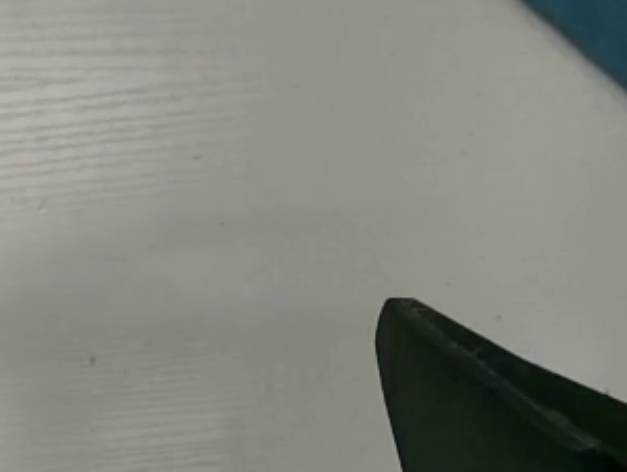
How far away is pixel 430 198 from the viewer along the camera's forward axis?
333mm

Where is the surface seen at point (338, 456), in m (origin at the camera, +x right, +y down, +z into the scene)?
(0.009, 0.086, 0.327)

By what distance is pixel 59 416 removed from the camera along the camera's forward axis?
0.971ft

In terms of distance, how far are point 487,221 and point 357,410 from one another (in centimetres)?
9.0

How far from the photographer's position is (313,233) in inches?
12.61

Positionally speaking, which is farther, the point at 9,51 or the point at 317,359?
the point at 317,359

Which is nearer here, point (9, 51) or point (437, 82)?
point (9, 51)

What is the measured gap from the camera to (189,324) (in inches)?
12.13

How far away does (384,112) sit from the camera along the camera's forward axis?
326 mm

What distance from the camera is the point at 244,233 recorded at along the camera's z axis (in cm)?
31.3

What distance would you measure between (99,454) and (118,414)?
1.7 centimetres

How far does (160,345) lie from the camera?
1.002 feet

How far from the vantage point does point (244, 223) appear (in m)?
0.312

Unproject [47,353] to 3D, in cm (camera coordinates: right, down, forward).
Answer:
(-9.8, 4.4, 29.4)

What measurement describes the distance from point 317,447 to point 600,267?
0.445ft

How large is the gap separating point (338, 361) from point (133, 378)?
0.080m

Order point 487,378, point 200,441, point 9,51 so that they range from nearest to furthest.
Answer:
point 487,378 → point 9,51 → point 200,441

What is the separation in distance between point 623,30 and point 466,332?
261 millimetres

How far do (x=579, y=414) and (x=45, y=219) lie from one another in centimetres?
23.4

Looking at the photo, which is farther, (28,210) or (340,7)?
(340,7)

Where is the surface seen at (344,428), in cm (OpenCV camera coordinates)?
(1.1, 7.5, 32.7)

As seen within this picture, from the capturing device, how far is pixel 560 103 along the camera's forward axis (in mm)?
346

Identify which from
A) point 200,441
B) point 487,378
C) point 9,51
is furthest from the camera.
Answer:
point 200,441
